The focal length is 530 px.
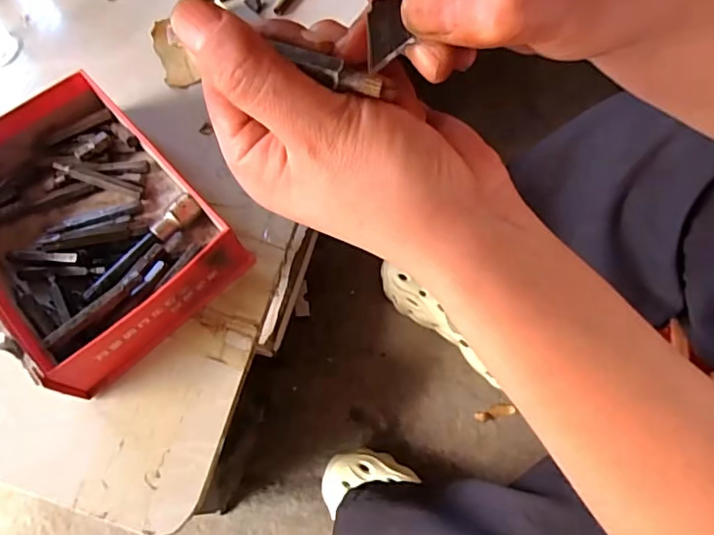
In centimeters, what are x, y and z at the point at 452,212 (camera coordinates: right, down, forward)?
(3.1, -1.8, 17.5)

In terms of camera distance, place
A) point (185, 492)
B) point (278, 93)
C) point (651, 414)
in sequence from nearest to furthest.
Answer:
point (278, 93), point (651, 414), point (185, 492)

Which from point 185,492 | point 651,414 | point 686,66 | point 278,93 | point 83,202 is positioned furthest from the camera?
point 83,202

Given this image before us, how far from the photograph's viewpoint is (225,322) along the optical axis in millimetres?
377

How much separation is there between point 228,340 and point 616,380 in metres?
0.255

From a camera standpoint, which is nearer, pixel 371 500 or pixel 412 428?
pixel 371 500

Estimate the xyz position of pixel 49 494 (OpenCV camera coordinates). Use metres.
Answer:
(-0.197, 0.145, 0.337)

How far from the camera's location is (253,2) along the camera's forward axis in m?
0.495

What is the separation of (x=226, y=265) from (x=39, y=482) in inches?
7.21

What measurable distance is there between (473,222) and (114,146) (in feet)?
1.143

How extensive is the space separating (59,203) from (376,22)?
13.93 inches

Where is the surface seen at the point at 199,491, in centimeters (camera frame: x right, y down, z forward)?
(-9.9, 14.0, 33.6)

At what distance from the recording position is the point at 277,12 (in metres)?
0.490

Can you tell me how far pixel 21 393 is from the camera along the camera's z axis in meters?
0.363

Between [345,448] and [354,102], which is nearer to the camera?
[354,102]

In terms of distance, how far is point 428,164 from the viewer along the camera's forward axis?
169 mm

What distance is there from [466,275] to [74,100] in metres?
0.383

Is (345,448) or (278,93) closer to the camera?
(278,93)

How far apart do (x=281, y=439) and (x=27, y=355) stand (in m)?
0.512

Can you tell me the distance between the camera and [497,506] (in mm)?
314

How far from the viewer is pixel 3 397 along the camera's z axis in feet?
1.191

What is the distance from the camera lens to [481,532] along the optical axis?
31.3cm

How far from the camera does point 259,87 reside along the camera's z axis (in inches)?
6.11
